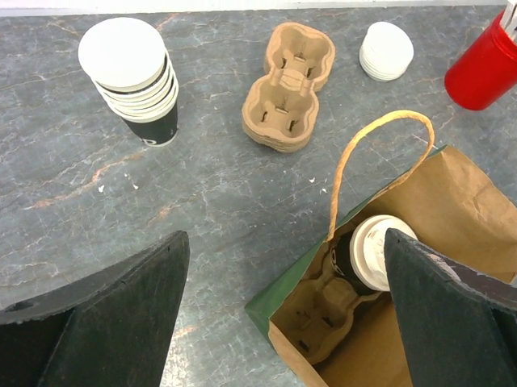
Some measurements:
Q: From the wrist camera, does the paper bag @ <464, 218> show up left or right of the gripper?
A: right
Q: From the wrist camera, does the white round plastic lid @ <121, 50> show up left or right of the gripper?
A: left
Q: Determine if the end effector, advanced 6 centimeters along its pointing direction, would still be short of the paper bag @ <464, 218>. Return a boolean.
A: true
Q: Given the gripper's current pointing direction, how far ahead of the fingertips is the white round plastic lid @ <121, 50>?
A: 27.9 centimeters
